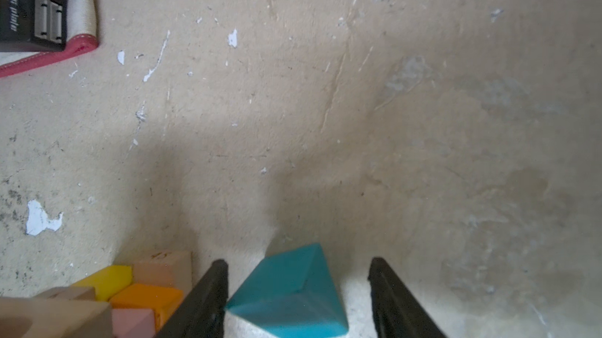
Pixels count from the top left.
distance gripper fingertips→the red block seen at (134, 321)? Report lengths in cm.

6.3

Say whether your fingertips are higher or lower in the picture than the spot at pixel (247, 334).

higher

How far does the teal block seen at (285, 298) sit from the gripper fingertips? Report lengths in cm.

1.4

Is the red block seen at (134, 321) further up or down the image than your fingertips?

down

